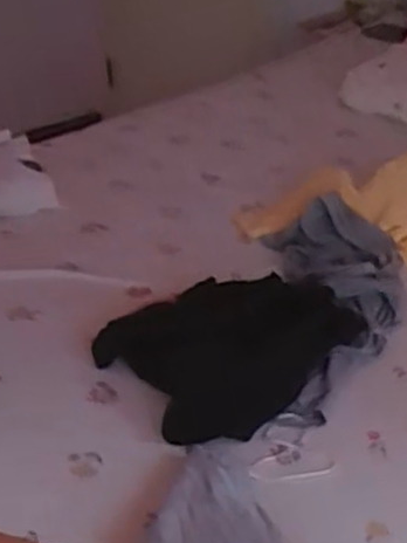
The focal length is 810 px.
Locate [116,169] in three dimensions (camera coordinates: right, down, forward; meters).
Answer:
(-0.134, -0.156, 1.272)

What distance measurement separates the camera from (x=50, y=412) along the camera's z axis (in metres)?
0.767

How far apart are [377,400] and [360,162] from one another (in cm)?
62.2

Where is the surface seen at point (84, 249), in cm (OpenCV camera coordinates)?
(-15.2, -2.7, 105.3)

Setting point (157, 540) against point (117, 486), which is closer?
point (157, 540)

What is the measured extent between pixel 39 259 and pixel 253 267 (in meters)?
0.272

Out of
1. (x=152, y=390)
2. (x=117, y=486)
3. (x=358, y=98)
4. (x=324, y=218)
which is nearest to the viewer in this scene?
(x=117, y=486)

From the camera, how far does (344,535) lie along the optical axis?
2.083ft

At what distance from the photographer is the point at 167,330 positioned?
0.801m

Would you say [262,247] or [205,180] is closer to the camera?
[262,247]

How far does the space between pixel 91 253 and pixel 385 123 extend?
61.3cm

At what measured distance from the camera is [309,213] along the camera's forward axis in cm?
102.7

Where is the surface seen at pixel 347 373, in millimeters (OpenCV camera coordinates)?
(145, 103, 805)

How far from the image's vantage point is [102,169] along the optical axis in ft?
4.287

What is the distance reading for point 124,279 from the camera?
0.968 metres

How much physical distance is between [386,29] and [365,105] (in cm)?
44.0

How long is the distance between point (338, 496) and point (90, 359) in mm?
307

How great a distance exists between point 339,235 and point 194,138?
458 millimetres

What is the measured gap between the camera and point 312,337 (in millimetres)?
784

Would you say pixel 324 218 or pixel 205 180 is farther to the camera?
pixel 205 180

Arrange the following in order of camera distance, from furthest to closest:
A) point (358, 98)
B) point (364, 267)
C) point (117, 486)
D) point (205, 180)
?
point (358, 98)
point (205, 180)
point (364, 267)
point (117, 486)

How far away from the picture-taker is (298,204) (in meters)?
1.081

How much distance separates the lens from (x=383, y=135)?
139.0 cm
